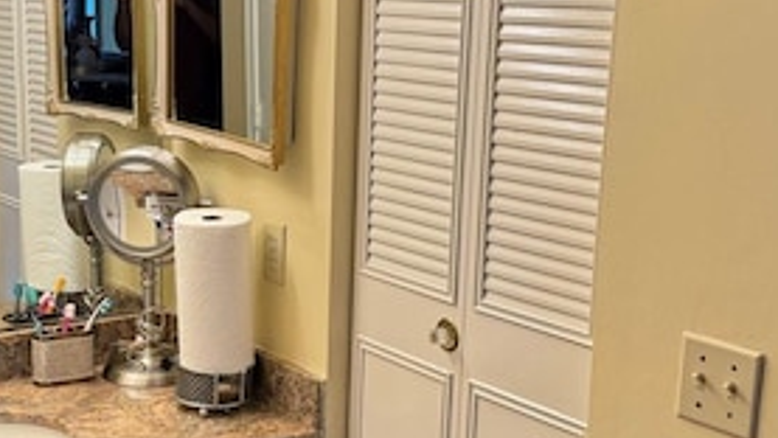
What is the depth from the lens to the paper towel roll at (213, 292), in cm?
228.1
